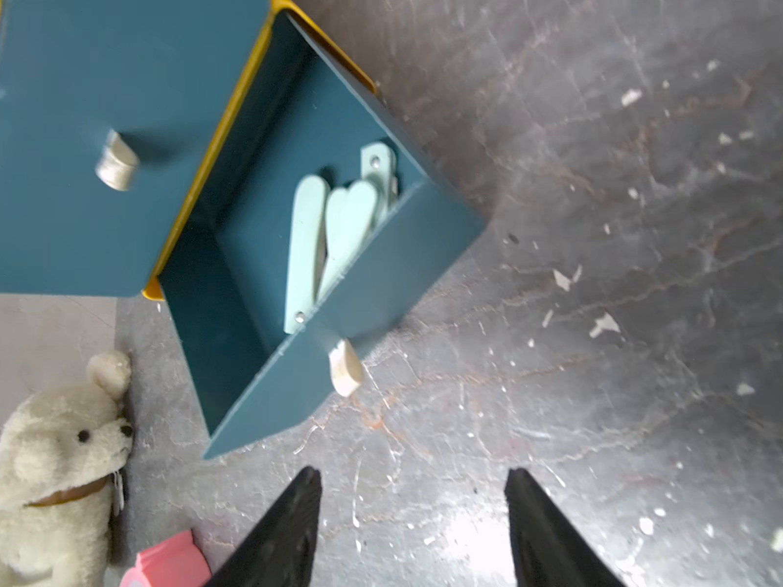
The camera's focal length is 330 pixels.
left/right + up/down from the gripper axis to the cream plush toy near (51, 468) 14.4 in left, 8.0 in down.
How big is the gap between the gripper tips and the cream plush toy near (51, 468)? 17.5 in.
